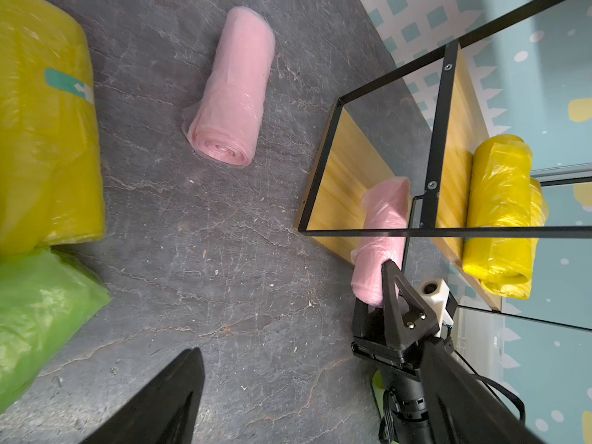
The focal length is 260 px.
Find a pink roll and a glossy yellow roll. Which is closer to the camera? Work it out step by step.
Pink roll: pixel (222, 133), depth ≈ 22.0 cm
Glossy yellow roll: pixel (30, 54), depth ≈ 14.1 cm
Depths: 14.1 < 22.0
Closer: glossy yellow roll
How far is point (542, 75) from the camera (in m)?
0.52
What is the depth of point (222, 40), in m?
0.24
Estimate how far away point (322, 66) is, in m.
0.38
